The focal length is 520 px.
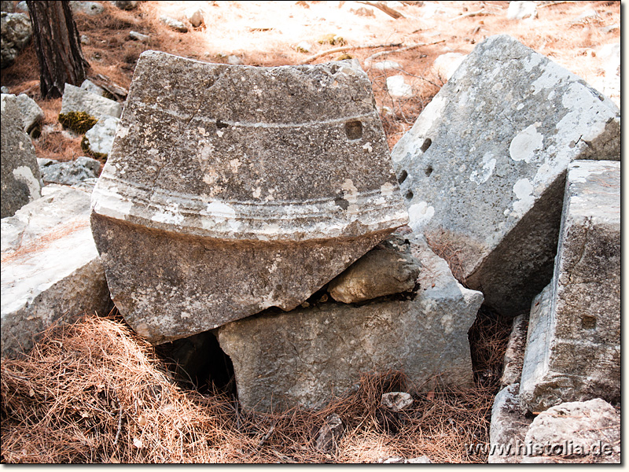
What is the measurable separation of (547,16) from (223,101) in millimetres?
7199

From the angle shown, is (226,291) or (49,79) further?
(49,79)

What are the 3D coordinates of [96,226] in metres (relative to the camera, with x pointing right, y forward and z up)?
(-0.92, 2.21, 0.04)

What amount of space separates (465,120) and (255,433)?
213 centimetres

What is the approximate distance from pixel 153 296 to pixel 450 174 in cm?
183

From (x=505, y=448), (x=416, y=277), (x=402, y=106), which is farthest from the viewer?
(x=402, y=106)

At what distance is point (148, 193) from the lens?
215cm

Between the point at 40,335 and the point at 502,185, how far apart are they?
235cm

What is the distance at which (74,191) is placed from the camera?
10.6 feet

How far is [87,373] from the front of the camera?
219 centimetres

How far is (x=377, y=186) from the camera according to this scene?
2.29 m

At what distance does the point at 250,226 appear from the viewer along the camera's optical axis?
7.06ft

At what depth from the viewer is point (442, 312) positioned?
8.09ft

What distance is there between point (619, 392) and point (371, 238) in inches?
45.8

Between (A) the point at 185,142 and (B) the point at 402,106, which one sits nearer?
(A) the point at 185,142

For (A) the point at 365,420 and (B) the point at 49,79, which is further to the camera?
(B) the point at 49,79

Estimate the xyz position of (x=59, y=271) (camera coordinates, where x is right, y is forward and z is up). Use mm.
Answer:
(-1135, 2334, -156)

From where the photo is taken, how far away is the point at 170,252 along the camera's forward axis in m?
2.25

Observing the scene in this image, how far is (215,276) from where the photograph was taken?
2.28m

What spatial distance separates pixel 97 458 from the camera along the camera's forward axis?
2031 millimetres

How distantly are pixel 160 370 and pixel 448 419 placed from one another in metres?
1.33

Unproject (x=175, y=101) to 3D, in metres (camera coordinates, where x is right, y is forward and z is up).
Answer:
(-0.57, 2.16, 0.55)

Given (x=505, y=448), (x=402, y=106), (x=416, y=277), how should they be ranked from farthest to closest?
(x=402, y=106) → (x=416, y=277) → (x=505, y=448)
